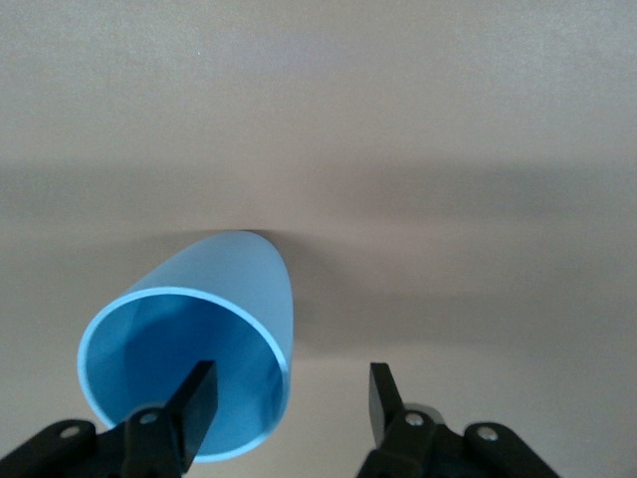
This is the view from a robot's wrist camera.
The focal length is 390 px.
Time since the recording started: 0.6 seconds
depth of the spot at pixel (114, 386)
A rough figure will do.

~0.15m.

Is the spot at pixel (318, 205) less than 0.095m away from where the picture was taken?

No.

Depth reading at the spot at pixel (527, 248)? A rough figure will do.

~0.23m.

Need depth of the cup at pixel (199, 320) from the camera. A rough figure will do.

~0.22m.

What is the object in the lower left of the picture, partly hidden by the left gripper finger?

A cup

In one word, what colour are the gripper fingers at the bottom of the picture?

Black

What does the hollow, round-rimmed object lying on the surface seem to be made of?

It seems to be made of plastic.

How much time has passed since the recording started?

0.6 seconds

